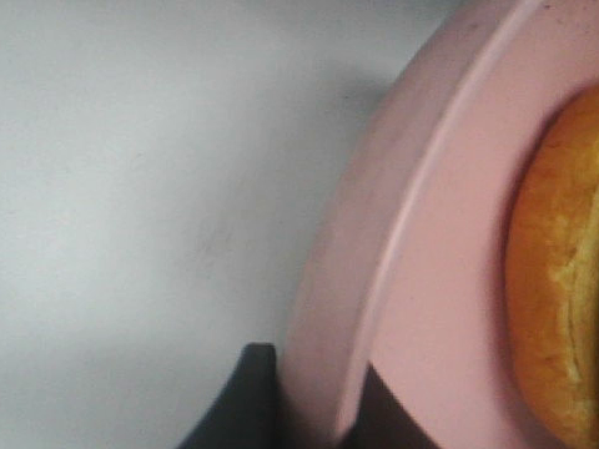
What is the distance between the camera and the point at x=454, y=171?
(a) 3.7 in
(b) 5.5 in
b
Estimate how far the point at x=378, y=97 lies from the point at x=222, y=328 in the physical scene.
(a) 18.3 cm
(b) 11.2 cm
b
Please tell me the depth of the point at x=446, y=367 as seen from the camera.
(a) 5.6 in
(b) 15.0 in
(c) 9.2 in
a
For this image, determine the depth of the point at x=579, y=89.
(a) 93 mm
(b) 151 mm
b
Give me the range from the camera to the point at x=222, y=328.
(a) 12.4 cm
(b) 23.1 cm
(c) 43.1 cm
b
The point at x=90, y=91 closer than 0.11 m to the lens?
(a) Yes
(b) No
b
